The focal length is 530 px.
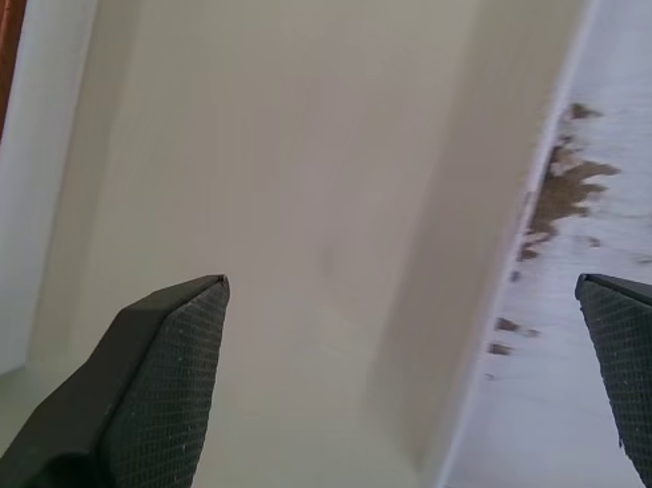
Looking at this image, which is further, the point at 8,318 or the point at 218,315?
the point at 8,318

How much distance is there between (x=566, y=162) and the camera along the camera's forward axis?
0.420ft

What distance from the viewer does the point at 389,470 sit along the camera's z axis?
144mm

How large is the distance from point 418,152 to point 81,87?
96 mm

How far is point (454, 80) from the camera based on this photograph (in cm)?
13.6

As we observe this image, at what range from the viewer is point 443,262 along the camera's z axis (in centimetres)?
13.9

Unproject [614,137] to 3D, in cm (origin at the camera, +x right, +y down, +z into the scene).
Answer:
(7.1, -2.6, 12.5)

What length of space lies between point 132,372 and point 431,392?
9.5 centimetres

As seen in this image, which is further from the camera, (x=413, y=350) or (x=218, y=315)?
(x=413, y=350)

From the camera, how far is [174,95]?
0.148 m

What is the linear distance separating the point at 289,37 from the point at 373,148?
3.7 centimetres

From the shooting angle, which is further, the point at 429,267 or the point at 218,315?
the point at 429,267

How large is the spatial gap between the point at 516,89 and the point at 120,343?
0.110m

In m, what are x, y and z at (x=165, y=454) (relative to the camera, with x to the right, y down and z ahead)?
(-0.022, 0.029, 0.072)

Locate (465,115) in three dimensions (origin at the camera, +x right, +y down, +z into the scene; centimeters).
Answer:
(3.6, -3.4, 13.5)

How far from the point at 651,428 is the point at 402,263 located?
2.97 inches

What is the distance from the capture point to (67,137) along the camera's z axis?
0.500 ft

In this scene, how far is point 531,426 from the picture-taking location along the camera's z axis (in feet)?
0.444

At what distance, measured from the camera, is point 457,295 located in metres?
0.139

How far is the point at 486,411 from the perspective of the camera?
0.453 feet

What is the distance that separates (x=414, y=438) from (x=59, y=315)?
110mm
